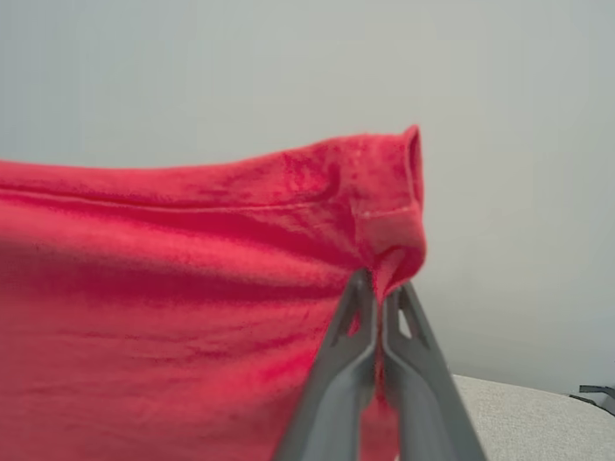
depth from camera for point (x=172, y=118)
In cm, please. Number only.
62.7

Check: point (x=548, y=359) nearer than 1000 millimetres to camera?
Yes

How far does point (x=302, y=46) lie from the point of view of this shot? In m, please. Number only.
0.511

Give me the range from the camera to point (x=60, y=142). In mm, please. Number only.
719

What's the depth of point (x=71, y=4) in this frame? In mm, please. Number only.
582

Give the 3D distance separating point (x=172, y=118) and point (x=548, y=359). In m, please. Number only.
0.681

